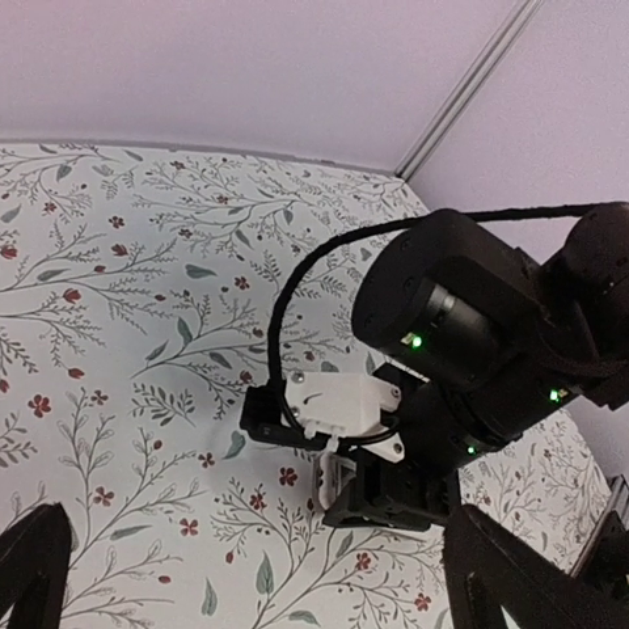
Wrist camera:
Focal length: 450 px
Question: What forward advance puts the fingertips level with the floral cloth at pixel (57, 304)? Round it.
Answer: 25cm

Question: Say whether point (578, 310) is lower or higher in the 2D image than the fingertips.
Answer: higher

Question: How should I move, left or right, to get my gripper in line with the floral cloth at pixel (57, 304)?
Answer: left

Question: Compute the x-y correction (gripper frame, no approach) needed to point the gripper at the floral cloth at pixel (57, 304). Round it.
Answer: left by 17cm, then down by 6cm

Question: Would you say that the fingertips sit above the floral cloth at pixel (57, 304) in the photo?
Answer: no

